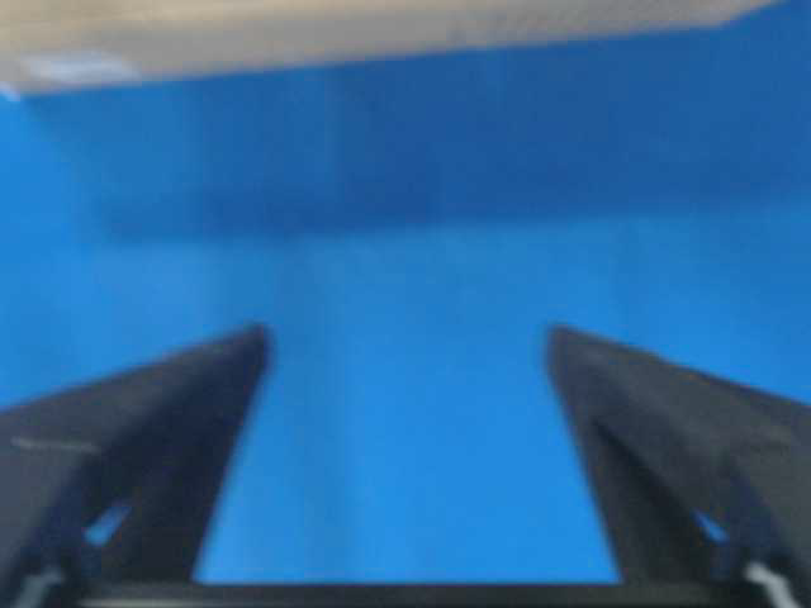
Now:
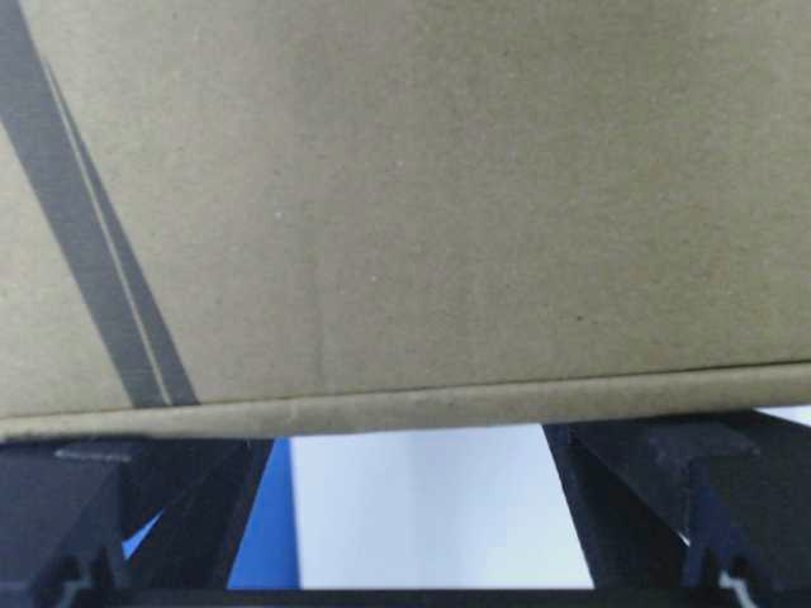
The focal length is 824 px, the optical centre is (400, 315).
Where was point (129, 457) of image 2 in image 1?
on the gripper
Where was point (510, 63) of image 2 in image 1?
out of view
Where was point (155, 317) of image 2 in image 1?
out of view
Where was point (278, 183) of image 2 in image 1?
out of view
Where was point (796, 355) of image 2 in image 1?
out of view
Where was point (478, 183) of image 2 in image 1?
out of view
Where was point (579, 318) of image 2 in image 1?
out of view
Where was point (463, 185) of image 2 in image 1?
out of view
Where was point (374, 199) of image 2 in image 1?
out of view
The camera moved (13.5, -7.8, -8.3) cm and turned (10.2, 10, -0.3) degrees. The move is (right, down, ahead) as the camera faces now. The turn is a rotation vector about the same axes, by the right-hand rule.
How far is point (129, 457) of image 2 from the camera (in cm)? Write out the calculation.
Match in image 1: it moves with the camera, so can't triangulate
Depth ~ 8.8 cm
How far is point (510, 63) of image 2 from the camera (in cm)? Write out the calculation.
Match in image 1: out of view, so can't triangulate
Depth ~ 8.2 cm
